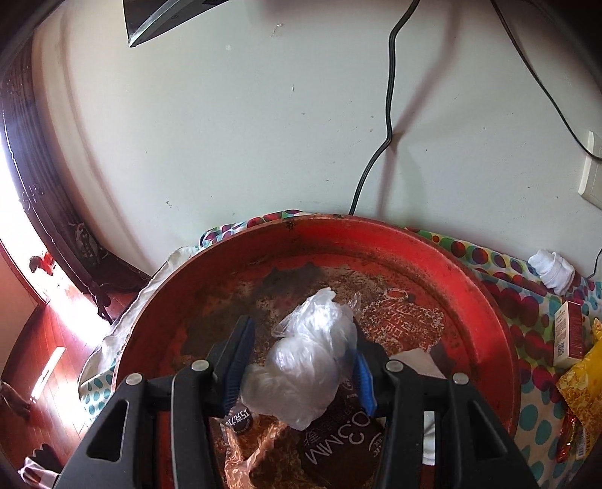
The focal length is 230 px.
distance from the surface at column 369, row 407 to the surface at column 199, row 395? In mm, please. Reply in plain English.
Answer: About 57 mm.
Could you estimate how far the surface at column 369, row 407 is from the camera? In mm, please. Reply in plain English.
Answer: 67 mm or so.
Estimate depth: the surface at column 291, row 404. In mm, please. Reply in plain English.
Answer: Depth: 85 mm.
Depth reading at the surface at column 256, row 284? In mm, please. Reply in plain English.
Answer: 243 mm from the camera.
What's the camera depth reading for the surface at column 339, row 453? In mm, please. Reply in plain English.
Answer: Its depth is about 95 mm.
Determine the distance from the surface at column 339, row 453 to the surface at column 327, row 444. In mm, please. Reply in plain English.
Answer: That's roughly 10 mm.
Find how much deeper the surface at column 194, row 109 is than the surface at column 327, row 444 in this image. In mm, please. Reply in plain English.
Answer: 178 mm more distance.
